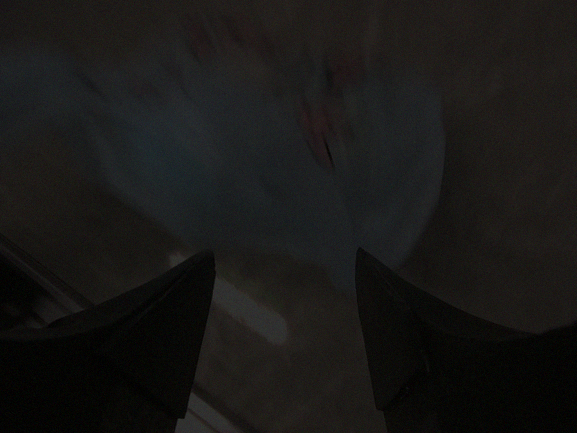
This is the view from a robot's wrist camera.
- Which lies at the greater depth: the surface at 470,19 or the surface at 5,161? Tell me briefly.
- The surface at 5,161 sits farther back.
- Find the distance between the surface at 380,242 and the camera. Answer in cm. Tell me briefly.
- Somewhere near 31.6 centimetres.
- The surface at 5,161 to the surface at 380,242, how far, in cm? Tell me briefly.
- I get 51.5 centimetres.
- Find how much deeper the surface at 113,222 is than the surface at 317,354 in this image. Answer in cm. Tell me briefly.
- It's 8.0 centimetres farther away.
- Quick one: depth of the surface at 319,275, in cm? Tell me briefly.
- Roughly 35.8 centimetres from the viewpoint.
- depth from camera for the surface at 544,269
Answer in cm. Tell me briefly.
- Looks like 31.2 centimetres.
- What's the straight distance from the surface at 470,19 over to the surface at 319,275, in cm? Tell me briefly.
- I'd say 30.7 centimetres.
